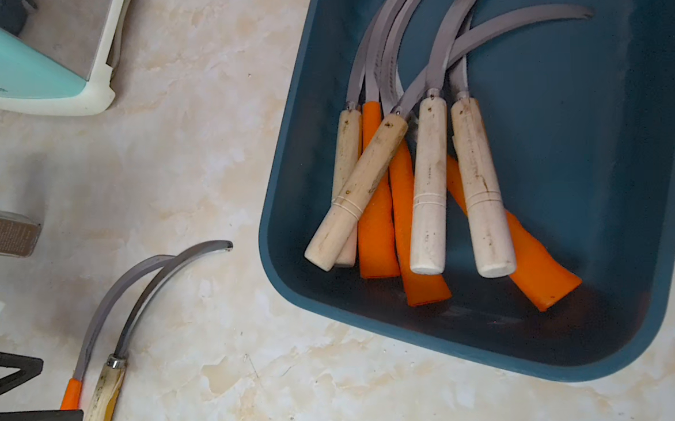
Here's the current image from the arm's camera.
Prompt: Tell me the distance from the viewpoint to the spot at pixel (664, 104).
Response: 23.7 centimetres.

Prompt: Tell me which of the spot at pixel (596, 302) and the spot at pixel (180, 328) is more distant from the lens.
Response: The spot at pixel (180, 328).

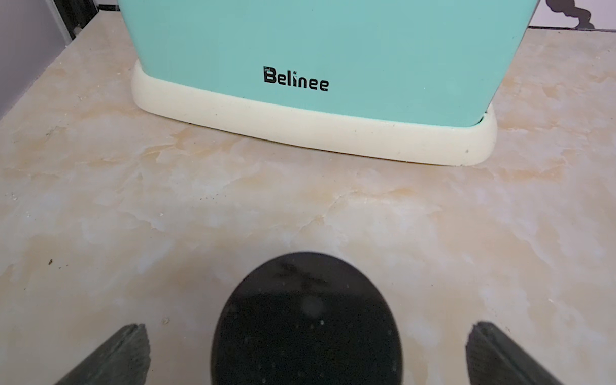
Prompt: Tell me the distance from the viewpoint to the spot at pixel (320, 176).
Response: 23.9 centimetres.

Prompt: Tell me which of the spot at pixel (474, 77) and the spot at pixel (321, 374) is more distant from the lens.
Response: The spot at pixel (474, 77).

